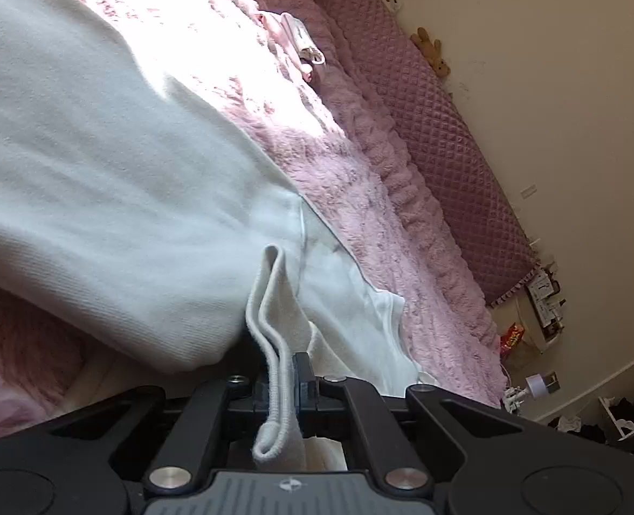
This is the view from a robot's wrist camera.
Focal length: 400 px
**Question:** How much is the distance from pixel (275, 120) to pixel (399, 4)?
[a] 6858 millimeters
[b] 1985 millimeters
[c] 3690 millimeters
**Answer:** [b]

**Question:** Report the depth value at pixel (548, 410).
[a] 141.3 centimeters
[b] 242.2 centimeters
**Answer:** [b]

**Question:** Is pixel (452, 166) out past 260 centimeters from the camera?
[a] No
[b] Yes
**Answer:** [a]

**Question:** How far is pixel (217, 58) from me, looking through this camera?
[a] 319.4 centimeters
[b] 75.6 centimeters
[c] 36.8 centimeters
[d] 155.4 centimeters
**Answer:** [c]

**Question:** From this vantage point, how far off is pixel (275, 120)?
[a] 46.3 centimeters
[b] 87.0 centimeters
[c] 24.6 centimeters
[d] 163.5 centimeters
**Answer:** [a]

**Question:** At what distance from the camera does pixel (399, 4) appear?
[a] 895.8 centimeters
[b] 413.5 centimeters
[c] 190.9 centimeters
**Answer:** [c]

